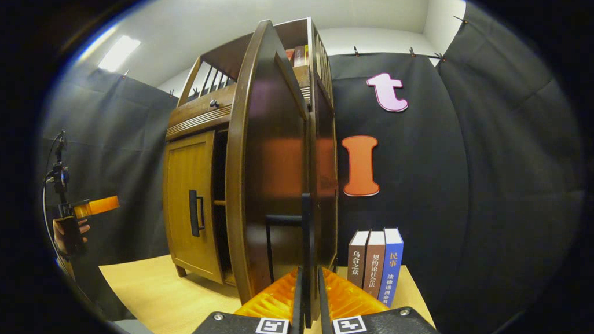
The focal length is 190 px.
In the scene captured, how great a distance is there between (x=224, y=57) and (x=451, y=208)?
144.1cm

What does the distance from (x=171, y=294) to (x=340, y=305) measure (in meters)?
0.701

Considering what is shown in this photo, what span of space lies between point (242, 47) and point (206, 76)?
0.259 meters

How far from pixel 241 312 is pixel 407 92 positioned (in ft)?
3.553

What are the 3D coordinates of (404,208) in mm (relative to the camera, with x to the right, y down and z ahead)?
(488, 206, 716)

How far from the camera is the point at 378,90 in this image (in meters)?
0.828

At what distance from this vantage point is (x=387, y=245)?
1.067 feet

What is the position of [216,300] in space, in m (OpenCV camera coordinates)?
(-0.275, 0.485, 0.406)

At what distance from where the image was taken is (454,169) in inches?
25.29

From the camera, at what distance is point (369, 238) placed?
393 millimetres

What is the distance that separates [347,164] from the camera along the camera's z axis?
2.720 ft

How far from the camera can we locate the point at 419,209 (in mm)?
687

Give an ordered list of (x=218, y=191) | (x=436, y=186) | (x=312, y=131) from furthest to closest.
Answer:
(x=436, y=186), (x=218, y=191), (x=312, y=131)

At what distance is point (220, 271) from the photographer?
0.439 metres

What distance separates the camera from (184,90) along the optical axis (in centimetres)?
66.9

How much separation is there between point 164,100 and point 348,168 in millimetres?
1616

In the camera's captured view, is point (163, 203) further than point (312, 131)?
Yes

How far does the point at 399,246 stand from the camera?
314mm

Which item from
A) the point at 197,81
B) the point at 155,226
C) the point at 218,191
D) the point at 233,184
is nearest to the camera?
the point at 233,184

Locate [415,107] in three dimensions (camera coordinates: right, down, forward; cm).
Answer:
(59.3, -36.2, 75.5)

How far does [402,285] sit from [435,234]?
36.0cm

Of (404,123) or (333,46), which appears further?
(333,46)

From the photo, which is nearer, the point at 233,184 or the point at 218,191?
the point at 233,184
